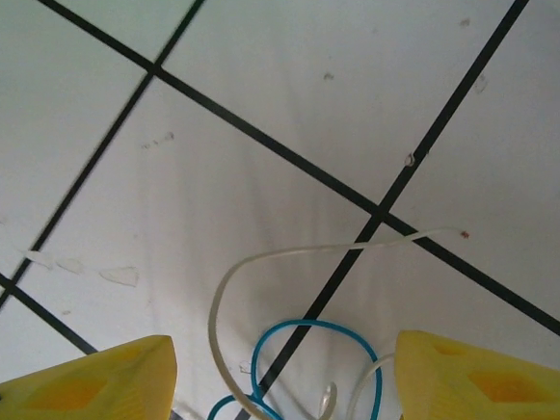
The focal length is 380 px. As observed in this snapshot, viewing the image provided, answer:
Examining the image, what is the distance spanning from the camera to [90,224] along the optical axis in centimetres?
14.2

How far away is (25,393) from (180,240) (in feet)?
0.251

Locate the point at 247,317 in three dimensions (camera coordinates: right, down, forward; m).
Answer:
(-0.011, 0.038, 0.133)

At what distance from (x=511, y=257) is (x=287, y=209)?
0.076 meters

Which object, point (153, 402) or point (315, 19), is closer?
point (153, 402)

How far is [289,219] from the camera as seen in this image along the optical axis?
13.4 cm

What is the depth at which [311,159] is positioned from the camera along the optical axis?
135mm

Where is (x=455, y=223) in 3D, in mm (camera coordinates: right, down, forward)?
(59, 5, 128)

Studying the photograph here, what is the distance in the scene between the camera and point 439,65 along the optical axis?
0.132 metres

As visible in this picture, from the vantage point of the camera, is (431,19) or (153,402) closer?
(153,402)

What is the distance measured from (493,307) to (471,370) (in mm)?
64

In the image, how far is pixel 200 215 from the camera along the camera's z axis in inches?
5.41

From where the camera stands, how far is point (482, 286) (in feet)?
0.411

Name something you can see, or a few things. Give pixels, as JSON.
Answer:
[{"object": "cables", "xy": [306, 322]}]

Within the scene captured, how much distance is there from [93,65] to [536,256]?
0.174 m

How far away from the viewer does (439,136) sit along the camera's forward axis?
130 millimetres

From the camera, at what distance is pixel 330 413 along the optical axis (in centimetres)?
12.7
